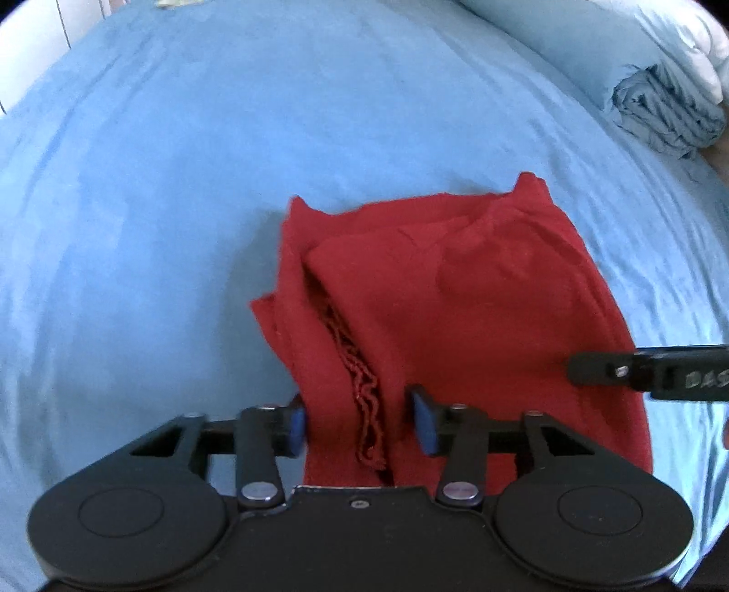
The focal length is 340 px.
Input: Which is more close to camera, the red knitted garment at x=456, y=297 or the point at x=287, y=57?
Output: The red knitted garment at x=456, y=297, by the look of it.
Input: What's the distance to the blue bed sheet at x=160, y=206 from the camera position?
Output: Its depth is about 22.0 centimeters.
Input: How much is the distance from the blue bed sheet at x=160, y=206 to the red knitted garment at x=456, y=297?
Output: Looks like 22.5 centimeters.
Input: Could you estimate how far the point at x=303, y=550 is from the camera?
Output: It's about 4.6 centimeters away.
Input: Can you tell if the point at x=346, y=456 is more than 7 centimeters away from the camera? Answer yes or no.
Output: Yes.
